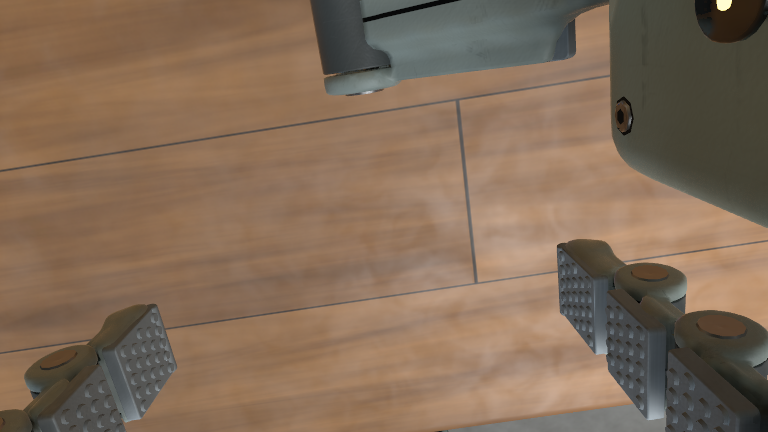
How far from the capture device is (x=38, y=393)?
0.374 ft

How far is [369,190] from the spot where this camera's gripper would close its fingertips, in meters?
0.19

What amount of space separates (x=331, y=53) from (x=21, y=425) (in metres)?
0.09

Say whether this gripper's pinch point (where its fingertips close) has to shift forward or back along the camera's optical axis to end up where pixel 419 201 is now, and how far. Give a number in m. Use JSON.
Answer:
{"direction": "forward", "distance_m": 0.189}

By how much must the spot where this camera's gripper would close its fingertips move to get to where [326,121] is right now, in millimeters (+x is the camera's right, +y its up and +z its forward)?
(-30, 88, 172)

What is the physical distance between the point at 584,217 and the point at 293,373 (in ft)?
0.79

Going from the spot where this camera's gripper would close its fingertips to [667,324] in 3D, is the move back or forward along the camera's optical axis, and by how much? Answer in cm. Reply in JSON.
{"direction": "back", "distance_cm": 4.9}

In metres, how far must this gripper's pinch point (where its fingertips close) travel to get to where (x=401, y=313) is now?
0.22

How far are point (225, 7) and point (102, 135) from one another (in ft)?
0.38

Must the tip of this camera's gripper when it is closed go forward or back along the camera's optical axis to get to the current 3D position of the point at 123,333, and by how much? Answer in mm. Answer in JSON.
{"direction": "back", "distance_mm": 18}

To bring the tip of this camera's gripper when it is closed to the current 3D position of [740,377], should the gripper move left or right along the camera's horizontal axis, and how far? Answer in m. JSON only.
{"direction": "right", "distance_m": 0.065}

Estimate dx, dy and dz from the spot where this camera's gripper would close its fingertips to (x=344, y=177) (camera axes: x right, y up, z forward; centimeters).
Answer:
(-1.9, 5.2, 18.3)

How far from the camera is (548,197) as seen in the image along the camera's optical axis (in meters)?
0.34

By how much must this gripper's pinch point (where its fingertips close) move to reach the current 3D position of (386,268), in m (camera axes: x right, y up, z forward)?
(0.009, -0.010, 0.204)

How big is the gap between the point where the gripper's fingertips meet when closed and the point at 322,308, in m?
0.22

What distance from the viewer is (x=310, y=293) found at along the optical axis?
0.35 metres

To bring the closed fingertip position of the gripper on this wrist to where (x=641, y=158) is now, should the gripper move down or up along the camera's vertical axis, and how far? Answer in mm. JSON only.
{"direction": "up", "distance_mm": 33}

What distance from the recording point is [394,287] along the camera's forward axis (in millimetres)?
355

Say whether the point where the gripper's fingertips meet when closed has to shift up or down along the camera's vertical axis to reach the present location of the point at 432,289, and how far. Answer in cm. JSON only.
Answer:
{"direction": "down", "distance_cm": 2.6}

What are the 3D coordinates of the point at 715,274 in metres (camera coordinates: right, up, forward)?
(0.239, -0.042, 0.357)
